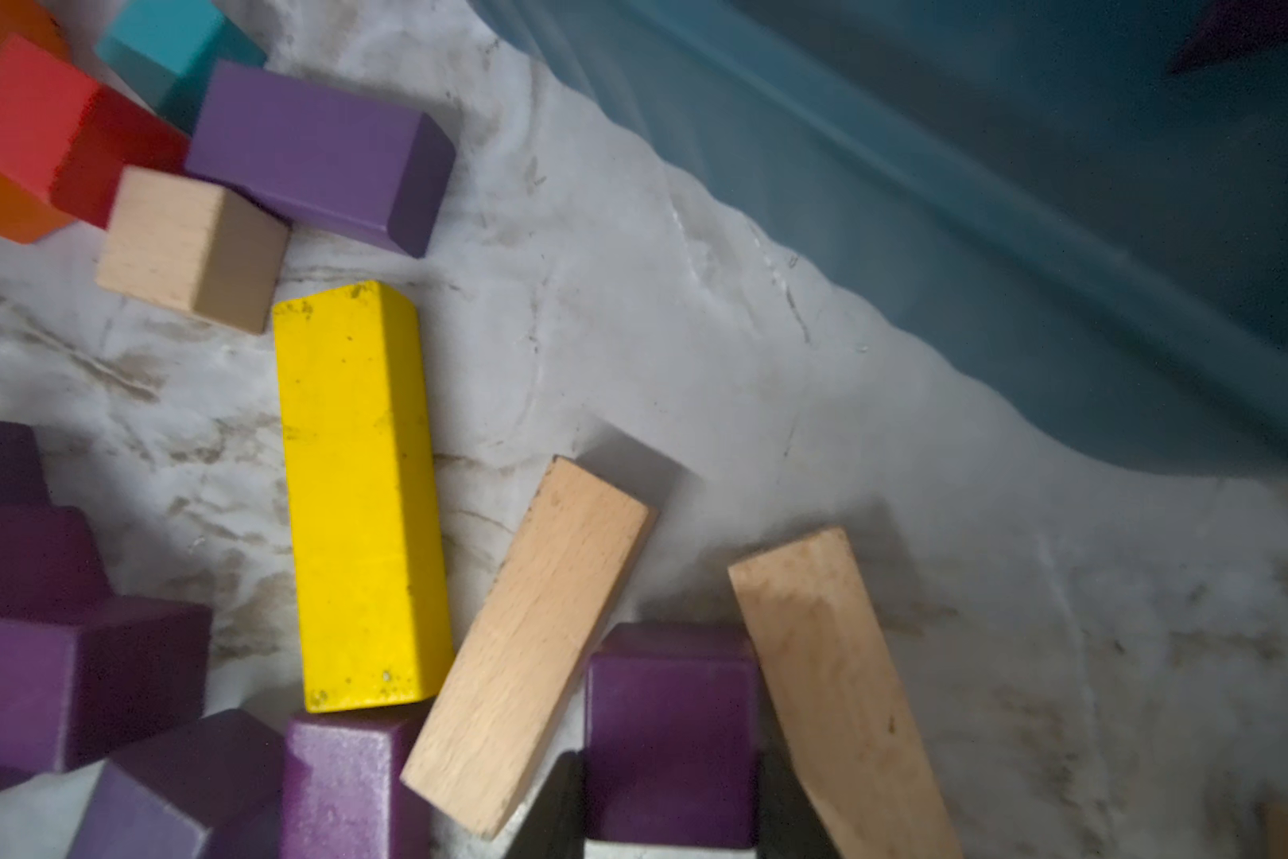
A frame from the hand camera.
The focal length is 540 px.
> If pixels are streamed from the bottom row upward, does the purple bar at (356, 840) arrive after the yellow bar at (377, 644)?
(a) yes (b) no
b
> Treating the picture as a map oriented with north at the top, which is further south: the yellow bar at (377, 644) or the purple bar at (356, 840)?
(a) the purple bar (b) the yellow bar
a
